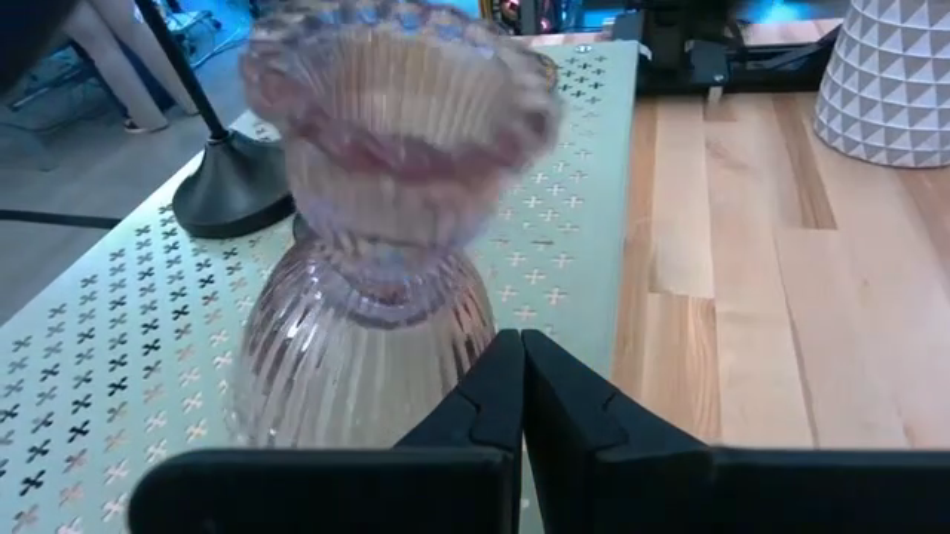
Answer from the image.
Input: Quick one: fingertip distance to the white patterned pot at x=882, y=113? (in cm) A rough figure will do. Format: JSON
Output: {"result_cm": 43}
